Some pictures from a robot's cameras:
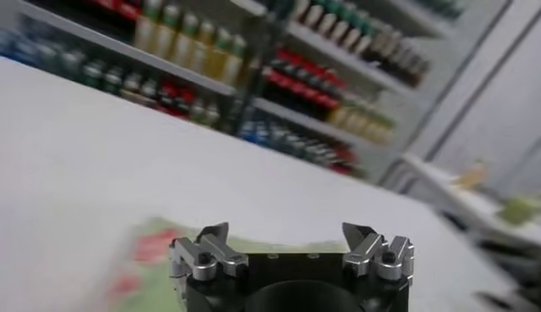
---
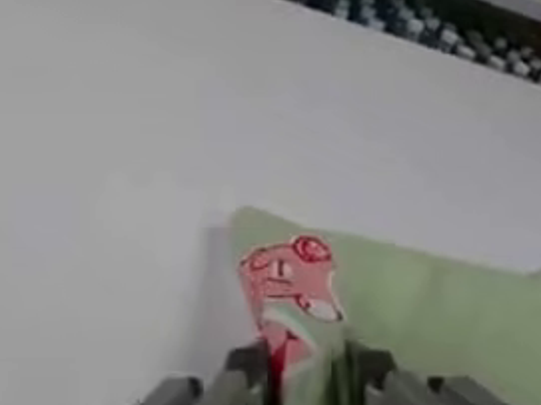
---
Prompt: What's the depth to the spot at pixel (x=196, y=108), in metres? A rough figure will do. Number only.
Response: 0.4

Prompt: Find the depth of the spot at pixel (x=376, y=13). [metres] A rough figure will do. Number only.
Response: 1.5

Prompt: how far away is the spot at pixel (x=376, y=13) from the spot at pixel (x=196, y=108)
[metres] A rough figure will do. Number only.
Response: 1.2

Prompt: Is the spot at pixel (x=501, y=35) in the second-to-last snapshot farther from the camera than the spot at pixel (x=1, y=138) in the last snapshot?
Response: Yes

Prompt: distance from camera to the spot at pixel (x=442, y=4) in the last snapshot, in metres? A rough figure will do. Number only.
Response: 1.6

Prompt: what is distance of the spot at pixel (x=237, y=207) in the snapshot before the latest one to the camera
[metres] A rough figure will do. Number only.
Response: 0.4

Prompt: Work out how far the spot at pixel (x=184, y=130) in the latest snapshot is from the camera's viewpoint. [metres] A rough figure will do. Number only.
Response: 0.3

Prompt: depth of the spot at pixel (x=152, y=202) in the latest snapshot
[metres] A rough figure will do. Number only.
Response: 0.3

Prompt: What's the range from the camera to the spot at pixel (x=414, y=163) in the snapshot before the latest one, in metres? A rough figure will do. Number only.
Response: 1.4

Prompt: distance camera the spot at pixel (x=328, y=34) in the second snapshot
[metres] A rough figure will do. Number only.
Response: 0.5

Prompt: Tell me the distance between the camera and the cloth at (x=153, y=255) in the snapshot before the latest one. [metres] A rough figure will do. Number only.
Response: 0.3

